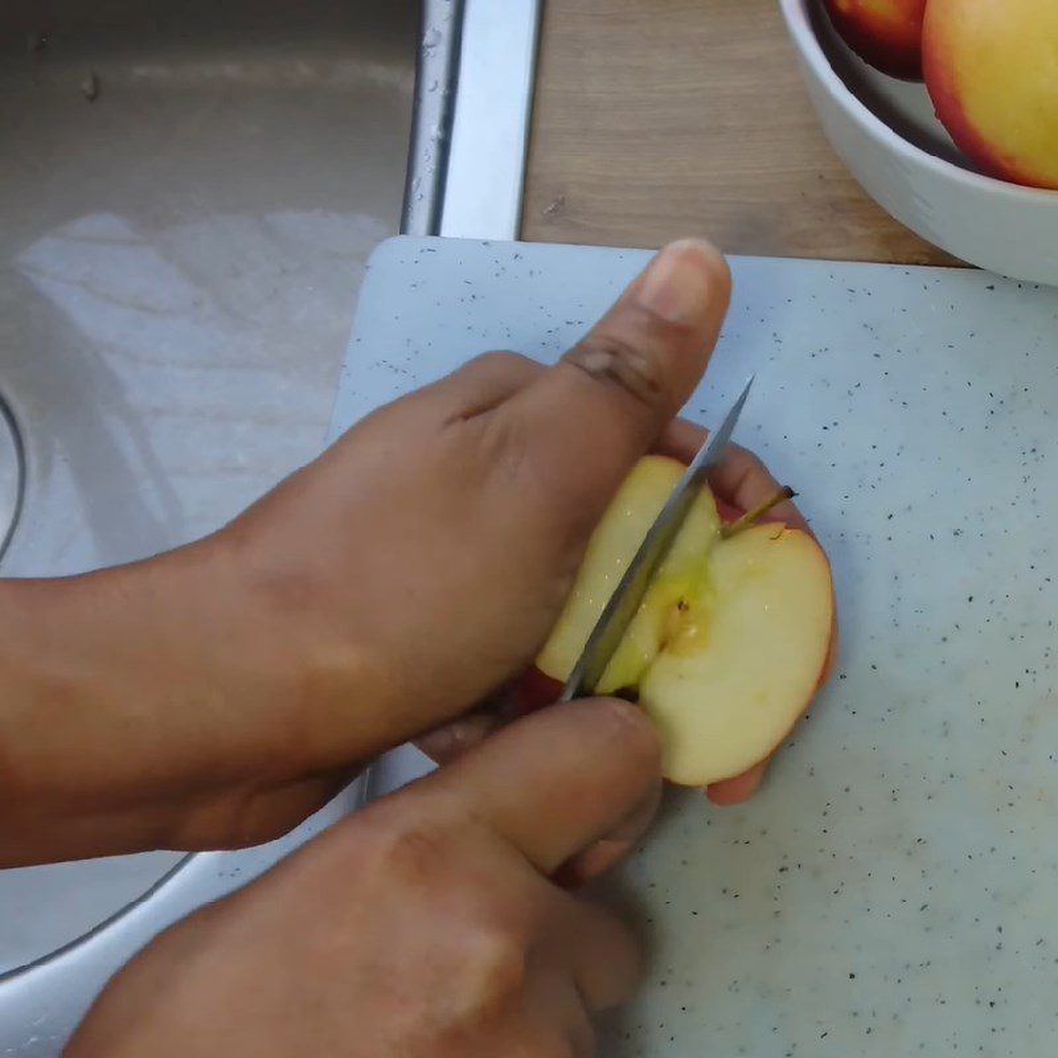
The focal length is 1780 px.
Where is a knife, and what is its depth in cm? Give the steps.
Pixel: (648, 562)
Edge pixels: (569, 700), (751, 377)
Size in pixels = √((751 - 569)² + (700 - 377)²) = 371 px
Physical size ≈ 8.3 cm
Depth = focal length × physical size / size in pixels = 1780 × 8.3 / 371 = 39.8 cm
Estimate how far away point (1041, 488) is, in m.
0.447
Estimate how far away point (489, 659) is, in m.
0.411
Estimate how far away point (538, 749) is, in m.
0.388
